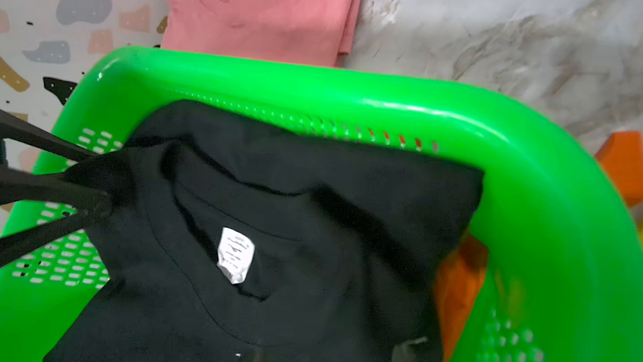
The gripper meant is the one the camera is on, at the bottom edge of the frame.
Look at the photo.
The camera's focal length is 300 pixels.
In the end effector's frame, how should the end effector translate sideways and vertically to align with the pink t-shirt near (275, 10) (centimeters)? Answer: 5.8 cm left; 10.2 cm up
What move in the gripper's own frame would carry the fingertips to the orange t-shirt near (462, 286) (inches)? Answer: 2.8 in right; 1.2 in down; 2.5 in forward
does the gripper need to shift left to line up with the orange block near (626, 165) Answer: No
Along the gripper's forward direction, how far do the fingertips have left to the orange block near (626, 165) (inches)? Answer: About 2.6 in
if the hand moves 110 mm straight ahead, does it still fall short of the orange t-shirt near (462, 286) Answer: No
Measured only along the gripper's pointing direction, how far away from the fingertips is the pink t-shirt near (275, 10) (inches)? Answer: About 10.9 in
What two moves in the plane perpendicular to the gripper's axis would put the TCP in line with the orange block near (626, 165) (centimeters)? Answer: 13.2 cm right; 3.6 cm up
